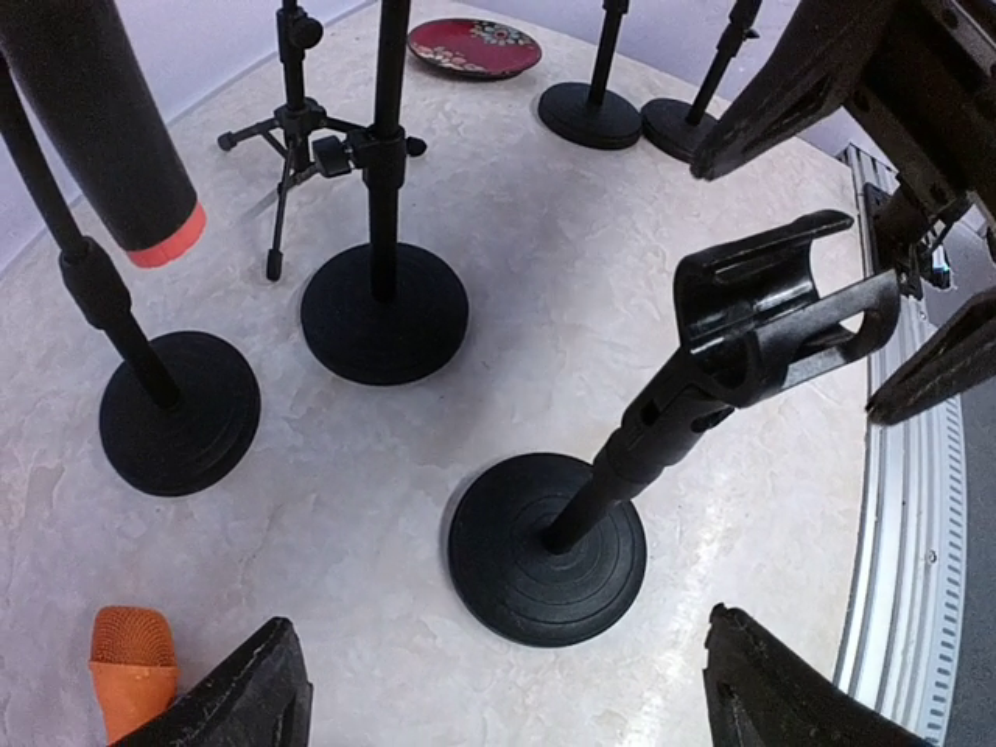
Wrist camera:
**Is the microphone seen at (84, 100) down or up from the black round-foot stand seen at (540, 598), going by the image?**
up

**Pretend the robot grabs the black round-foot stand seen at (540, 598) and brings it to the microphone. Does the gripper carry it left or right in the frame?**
left

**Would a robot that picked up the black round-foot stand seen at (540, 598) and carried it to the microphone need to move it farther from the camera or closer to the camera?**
closer

